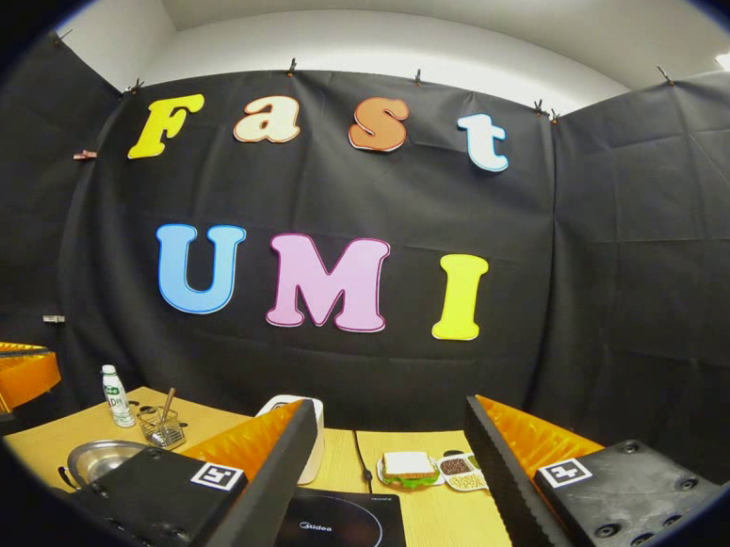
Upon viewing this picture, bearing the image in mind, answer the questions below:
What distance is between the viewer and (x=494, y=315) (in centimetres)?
97.7

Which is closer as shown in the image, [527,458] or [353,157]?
[527,458]

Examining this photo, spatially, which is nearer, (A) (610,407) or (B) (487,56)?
(A) (610,407)

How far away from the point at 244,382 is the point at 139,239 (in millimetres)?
662

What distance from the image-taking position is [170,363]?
2.803 feet

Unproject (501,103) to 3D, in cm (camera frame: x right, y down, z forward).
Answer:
(62.3, -90.8, 111.5)

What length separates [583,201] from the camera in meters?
0.917

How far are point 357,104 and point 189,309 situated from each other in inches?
41.30

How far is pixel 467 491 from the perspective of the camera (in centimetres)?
43.5

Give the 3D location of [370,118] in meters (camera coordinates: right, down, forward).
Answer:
(0.011, -0.677, 1.040)

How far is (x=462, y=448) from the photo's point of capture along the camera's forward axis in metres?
0.641

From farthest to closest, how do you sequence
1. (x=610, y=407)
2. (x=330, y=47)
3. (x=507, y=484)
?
(x=330, y=47), (x=610, y=407), (x=507, y=484)

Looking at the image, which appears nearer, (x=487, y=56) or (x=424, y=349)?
(x=424, y=349)

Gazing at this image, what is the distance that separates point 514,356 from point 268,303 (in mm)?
871

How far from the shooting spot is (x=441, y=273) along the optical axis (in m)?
0.982

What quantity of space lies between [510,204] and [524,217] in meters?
0.077

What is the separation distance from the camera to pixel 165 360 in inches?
33.49

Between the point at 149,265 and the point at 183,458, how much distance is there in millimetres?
1040

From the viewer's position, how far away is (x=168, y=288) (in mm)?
857

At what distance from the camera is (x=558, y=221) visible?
103.5 centimetres

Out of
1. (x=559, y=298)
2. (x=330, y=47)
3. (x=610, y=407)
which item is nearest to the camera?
(x=610, y=407)

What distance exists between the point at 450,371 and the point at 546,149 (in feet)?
3.765

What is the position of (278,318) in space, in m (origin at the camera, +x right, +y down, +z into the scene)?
(-0.276, 0.163, 0.935)
